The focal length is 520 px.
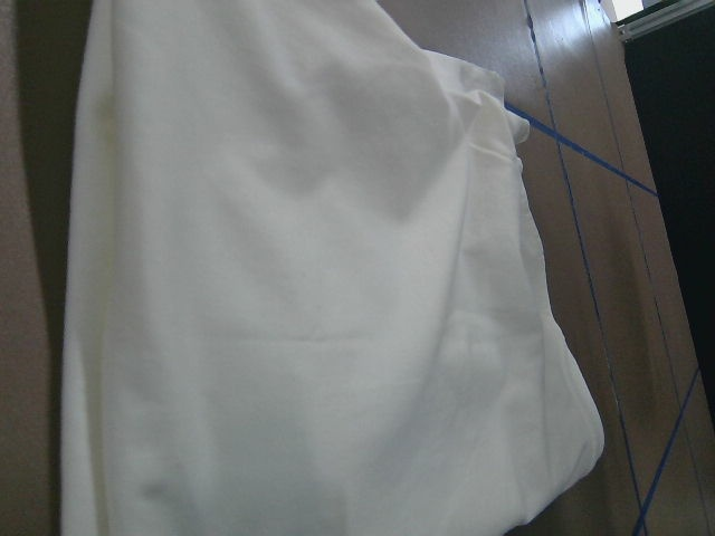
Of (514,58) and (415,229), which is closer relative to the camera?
(415,229)

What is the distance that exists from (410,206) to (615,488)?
36.8 cm

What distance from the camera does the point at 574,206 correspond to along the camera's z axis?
555mm

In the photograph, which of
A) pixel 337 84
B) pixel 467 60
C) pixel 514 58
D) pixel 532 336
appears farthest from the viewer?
pixel 514 58

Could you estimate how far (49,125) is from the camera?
0.13m

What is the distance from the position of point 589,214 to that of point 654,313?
32.7 cm

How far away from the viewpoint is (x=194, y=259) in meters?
0.15

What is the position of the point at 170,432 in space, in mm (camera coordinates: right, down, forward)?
(-48, 41, 132)

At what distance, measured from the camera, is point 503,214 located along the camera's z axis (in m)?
0.31

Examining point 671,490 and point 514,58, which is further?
point 671,490

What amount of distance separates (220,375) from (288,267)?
45 millimetres

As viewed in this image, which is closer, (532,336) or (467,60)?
(532,336)

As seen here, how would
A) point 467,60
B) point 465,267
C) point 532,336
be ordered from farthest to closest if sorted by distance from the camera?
point 467,60, point 532,336, point 465,267

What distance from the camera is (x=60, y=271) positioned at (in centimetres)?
12.4

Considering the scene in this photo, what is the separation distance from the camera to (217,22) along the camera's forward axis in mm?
178

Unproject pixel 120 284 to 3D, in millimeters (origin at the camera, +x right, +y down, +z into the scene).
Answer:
(-59, 3, 129)

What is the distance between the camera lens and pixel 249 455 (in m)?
0.15

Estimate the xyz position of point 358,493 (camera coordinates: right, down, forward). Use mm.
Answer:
(0, 74, 173)

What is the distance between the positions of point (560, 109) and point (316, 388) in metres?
0.54

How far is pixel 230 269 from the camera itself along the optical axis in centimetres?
15.7

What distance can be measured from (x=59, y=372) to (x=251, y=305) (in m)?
0.06

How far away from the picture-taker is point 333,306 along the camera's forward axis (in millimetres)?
188

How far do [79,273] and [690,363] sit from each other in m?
1.22
